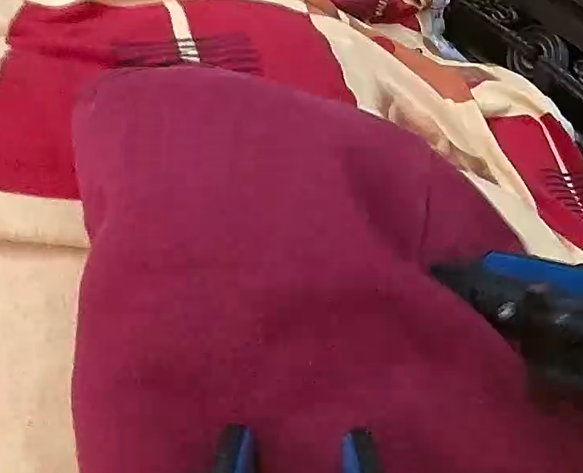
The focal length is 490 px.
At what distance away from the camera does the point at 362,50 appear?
439 millimetres

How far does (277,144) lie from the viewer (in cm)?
17.1

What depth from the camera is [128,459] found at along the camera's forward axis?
0.105 metres

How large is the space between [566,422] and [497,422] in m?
0.030

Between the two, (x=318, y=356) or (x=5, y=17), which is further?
(x=5, y=17)

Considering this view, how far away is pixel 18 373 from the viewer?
0.449 ft

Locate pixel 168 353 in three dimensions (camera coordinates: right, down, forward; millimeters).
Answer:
(-32, 29, 120)

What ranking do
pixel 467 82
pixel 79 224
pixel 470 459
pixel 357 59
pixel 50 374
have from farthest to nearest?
1. pixel 467 82
2. pixel 357 59
3. pixel 79 224
4. pixel 50 374
5. pixel 470 459

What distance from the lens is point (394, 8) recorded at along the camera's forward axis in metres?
0.757

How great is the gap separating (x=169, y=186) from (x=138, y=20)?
0.271 metres

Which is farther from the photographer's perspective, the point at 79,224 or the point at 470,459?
the point at 79,224

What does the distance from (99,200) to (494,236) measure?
0.517 feet

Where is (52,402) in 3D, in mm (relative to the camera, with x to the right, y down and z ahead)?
(-76, 50, 135)

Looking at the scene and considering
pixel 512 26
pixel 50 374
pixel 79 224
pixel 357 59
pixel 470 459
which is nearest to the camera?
pixel 470 459

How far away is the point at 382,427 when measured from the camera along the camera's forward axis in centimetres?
11.8

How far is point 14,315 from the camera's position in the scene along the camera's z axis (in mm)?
148

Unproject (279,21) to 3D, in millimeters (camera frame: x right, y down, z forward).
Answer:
(-11, -185, 393)

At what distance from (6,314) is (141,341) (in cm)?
6.4

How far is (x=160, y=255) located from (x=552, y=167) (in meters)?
0.542

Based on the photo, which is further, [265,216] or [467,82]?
[467,82]

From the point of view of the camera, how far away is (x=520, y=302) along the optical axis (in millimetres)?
139

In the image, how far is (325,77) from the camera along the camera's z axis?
1.213 feet

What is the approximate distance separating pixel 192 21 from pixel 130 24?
4.8cm
